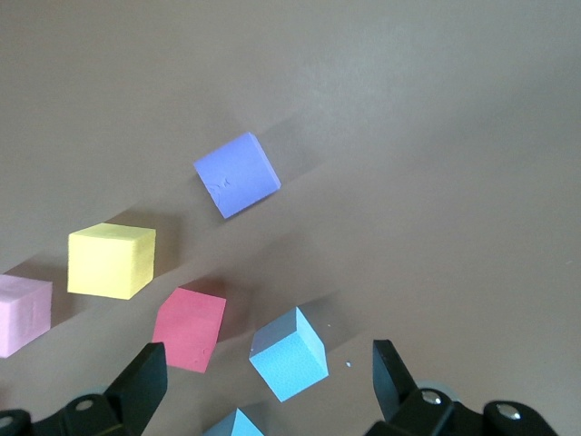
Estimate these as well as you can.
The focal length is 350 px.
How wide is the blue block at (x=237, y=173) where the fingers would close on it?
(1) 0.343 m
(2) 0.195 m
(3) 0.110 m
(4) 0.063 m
4
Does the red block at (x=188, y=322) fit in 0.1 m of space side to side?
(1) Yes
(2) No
1
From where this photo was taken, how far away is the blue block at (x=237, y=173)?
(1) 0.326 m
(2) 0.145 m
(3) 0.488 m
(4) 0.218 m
1
